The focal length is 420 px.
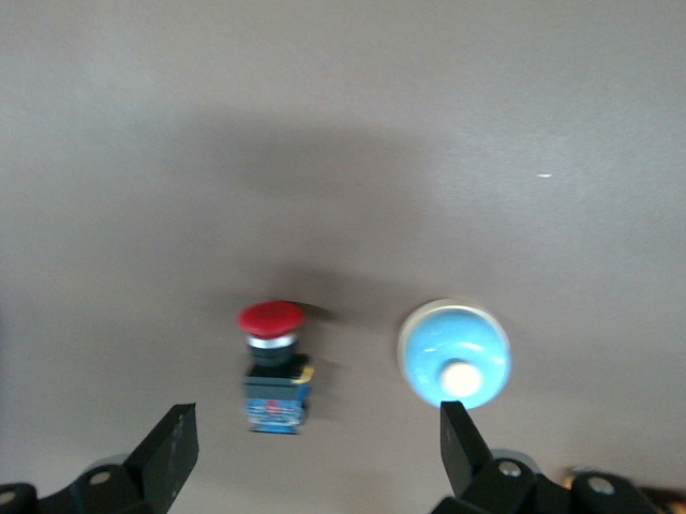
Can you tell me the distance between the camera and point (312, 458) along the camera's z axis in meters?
0.292

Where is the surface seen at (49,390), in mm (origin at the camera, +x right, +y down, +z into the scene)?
(-225, 100, 313)

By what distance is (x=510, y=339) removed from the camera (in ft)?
0.831

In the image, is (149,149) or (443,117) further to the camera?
(149,149)

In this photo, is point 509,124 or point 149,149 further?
point 149,149

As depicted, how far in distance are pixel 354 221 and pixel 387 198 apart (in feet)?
0.079

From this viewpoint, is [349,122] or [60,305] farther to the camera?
[60,305]

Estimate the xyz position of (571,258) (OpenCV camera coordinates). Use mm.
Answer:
(131, 0, 238)

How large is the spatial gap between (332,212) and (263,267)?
0.189 feet

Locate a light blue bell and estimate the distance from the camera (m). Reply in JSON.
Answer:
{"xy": [455, 359], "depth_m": 0.223}

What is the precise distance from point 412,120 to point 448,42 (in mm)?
45

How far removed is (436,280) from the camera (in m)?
0.252

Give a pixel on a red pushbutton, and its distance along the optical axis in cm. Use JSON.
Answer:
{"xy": [273, 365], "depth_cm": 24.9}

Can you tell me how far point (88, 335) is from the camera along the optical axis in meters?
0.297

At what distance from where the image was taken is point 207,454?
0.998 ft

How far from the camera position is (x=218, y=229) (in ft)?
0.870

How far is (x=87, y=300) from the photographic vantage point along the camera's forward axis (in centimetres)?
29.0

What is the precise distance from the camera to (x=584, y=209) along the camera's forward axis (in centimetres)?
23.2

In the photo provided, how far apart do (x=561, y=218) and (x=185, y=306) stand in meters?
0.242
